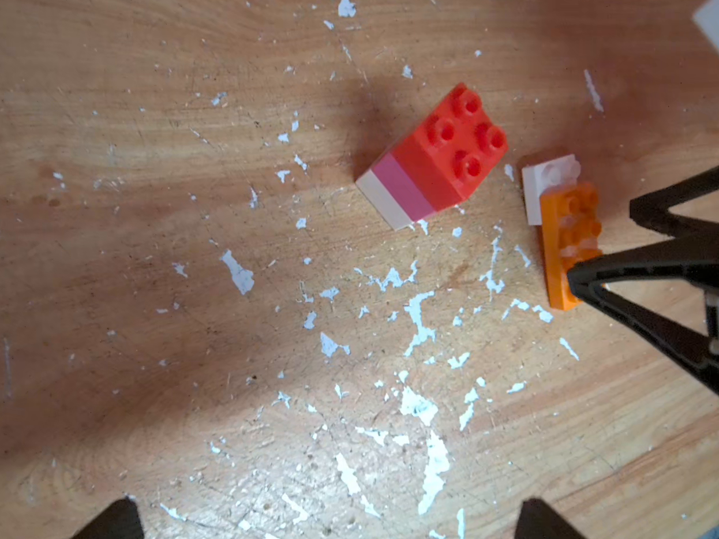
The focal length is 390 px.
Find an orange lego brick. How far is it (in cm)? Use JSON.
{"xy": [568, 207], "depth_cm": 21.6}
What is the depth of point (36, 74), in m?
0.154
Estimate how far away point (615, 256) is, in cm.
18.5
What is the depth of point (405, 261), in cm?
20.2
